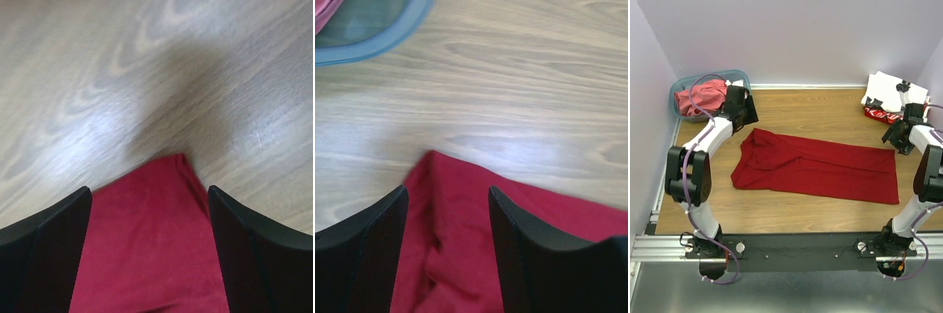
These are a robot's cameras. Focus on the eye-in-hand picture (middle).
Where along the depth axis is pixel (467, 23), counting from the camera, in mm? about 261 mm
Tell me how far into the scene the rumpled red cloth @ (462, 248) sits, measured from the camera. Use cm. about 25.5 cm
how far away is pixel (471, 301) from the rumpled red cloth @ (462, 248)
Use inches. about 2.4 in
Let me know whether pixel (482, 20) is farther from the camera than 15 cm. yep
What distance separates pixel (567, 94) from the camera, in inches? about 11.7 in
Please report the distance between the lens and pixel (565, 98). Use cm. about 29.6 cm
